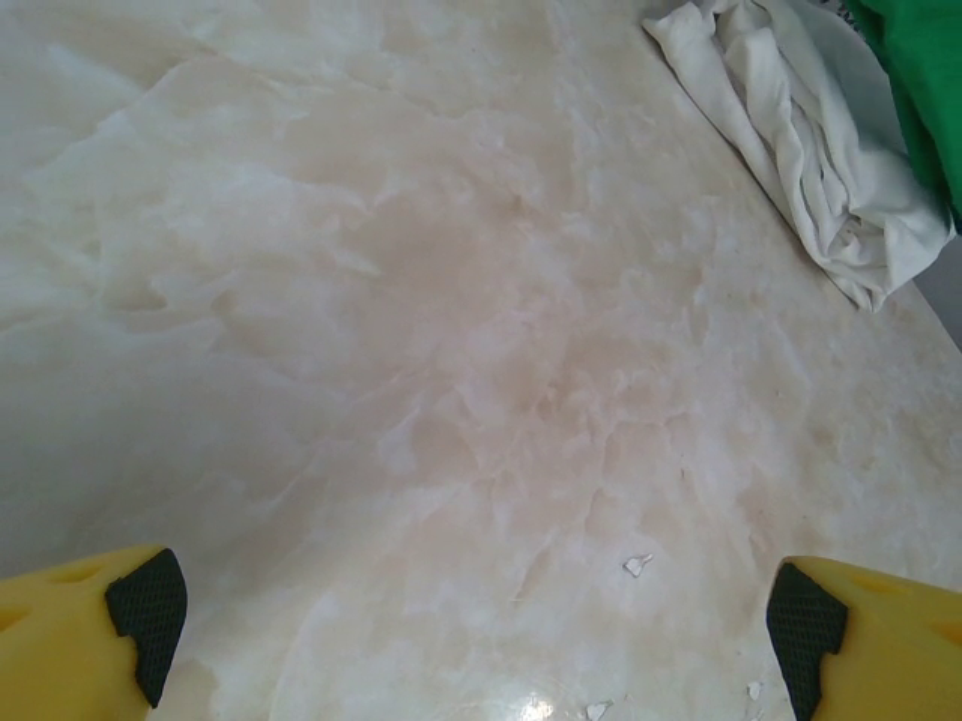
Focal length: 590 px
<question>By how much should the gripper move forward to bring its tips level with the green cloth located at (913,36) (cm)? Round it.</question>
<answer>Looks like 30cm.</answer>
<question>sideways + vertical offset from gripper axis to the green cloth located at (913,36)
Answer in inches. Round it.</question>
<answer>Shift 9in to the right and 4in up.</answer>
